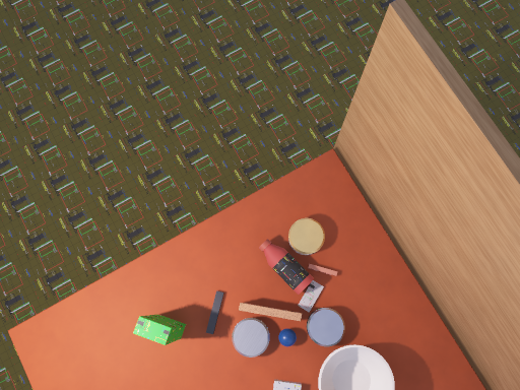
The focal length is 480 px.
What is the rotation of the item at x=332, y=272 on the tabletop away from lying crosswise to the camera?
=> 16 deg
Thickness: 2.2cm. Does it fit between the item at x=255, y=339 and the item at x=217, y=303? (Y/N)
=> Y
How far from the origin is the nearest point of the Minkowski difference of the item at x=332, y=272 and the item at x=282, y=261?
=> 1.2cm
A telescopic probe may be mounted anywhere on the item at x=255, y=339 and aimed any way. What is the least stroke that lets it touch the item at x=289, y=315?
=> 1.2cm
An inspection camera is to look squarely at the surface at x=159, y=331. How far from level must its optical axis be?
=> 89 deg
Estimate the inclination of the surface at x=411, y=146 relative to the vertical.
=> 0 deg
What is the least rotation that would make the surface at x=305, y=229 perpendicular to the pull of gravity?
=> 0 deg
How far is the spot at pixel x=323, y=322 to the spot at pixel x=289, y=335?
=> 8.1cm
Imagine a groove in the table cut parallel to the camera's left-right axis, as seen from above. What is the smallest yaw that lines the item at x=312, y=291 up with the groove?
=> 58 deg
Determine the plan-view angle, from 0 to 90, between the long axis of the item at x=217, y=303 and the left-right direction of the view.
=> 76 deg
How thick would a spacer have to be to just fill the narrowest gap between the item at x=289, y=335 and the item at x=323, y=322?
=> 2.7cm
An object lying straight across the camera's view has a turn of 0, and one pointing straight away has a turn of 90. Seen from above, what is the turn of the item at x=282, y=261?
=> 46 deg
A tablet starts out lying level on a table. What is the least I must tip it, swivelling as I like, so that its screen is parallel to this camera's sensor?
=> 13 deg
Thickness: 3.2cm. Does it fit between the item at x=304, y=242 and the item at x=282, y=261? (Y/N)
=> N
